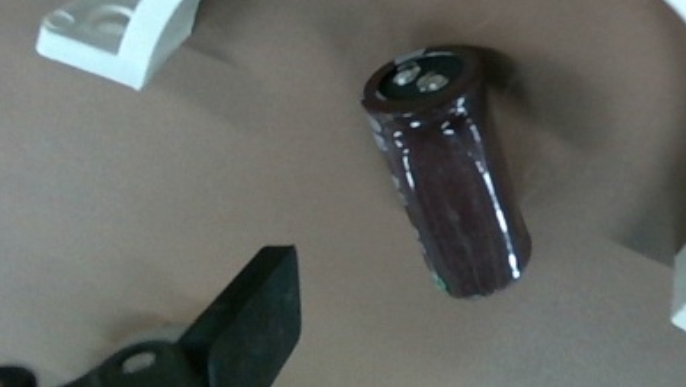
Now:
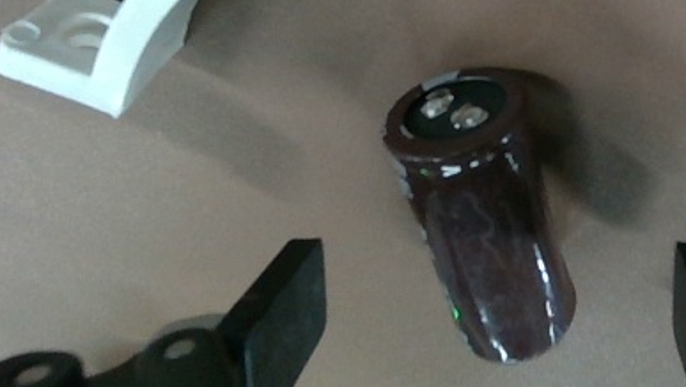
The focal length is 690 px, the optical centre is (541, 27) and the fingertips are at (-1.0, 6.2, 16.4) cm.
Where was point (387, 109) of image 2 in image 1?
[365, 79]
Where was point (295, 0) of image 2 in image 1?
out of view
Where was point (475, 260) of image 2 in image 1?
[440, 205]
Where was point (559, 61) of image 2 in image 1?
[510, 37]
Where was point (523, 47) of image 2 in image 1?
[480, 25]
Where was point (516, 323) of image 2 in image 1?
[478, 261]
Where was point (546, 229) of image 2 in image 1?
[501, 178]
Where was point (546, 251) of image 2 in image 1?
[502, 197]
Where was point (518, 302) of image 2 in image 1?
[479, 242]
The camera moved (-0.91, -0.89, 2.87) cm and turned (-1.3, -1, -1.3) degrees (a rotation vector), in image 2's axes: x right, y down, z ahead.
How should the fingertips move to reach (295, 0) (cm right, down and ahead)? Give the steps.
Match in image 1: out of view, so can't triangulate
Depth by eye ≈ 14.6 cm
Right of the camera = (x − centre x) × depth ÷ focal length = (295 − 541) × 14.6 ÷ 690 = -5.2 cm
Down from the camera = (y − centre y) × depth ÷ focal length = (0 − 27) × 14.6 ÷ 690 = -0.6 cm
From the fingertips = (right, down, depth) − fingertips = (-5.2, -0.6, 14.6) − (-1.0, 6.2, 16.4) = (-4.2, -6.8, -1.8) cm
Between the fingers? no
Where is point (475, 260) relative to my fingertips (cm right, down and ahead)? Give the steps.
Match in image 1: (440, 205)
Lens distortion: small
Without the rotation = (440, 205) rotated by (1.3, 1, 1.3) degrees = (449, 186)
Shift in y = 186 − 260 = -74 px
Pixels from centre = 186 − 27 = 159 px
Depth = (focal length × move down − pixels from centre × move ahead) ÷ shift = (690 × (-0.89) − 159 × 2.87) ÷ (-74) = (-614.1 − 456.33) ÷ (-74) = -1070.43 ÷ (-74) = 14.5 cm
Right of the camera = (x − centre x) × depth ÷ focal length = (475 − 541) × 14.5 ÷ 690 = -1.4 cm
Down from the camera = (y − centre y) × depth ÷ focal length = (260 − 27) × 14.5 ÷ 690 = 4.9 cm
From the fingertips = (right, down, depth) − fingertips = (-1.4, 4.9, 14.5) − (-1.0, 6.2, 16.4) = (-0.4, -1.3, -1.9) cm
Between the fingers? maybe
